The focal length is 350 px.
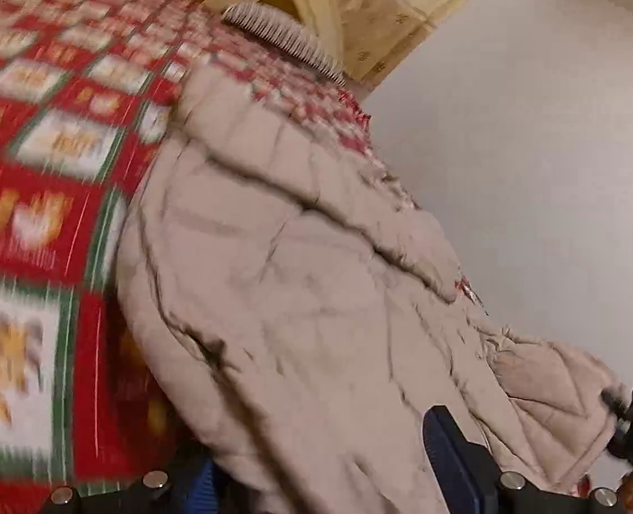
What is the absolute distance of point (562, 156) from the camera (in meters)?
1.317

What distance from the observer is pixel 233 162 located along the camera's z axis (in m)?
0.271

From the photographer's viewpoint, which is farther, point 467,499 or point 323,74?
point 323,74

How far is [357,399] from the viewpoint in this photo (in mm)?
167

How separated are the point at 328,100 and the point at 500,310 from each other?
1148 millimetres

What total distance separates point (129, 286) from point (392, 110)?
2.313m

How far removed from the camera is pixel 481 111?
1.735m

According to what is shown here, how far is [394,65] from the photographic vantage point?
68.78 inches

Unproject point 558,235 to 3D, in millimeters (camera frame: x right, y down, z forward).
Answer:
(1063, -144, 1266)

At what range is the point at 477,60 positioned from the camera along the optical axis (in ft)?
5.907

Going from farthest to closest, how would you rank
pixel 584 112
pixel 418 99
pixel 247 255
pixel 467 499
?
pixel 418 99 > pixel 584 112 > pixel 247 255 > pixel 467 499

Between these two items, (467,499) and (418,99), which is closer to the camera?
(467,499)

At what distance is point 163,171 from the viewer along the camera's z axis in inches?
8.61

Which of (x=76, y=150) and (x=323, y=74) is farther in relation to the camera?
(x=323, y=74)

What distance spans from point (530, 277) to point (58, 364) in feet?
5.295

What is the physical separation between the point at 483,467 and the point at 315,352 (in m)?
0.114

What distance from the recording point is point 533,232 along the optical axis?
1364 mm

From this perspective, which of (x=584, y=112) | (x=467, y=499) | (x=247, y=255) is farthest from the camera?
(x=584, y=112)

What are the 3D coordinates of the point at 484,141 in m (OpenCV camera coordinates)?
(0.907, -0.675, 1.681)

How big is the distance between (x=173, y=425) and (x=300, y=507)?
0.077 m

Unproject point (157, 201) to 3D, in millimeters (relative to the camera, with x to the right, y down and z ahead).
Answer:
(-96, -37, 194)

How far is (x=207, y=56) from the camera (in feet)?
2.020

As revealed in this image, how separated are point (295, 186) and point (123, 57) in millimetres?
347
